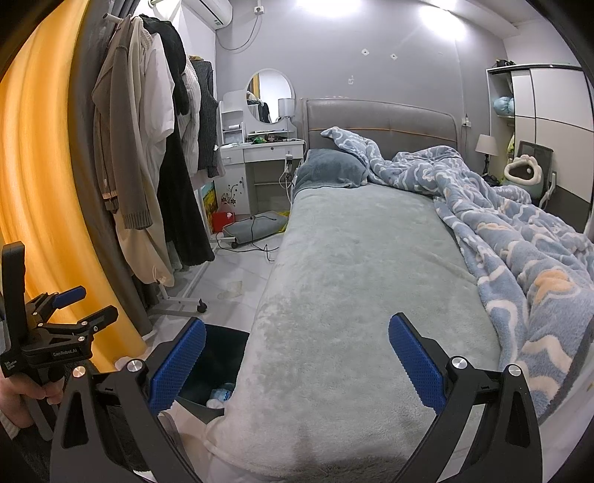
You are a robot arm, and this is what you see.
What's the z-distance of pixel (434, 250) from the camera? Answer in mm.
495 mm
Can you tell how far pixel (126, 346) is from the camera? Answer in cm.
65.4 cm
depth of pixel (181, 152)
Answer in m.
0.665 m
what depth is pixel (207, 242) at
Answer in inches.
32.1 in
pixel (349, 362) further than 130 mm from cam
yes
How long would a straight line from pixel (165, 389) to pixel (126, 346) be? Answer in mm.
916 mm
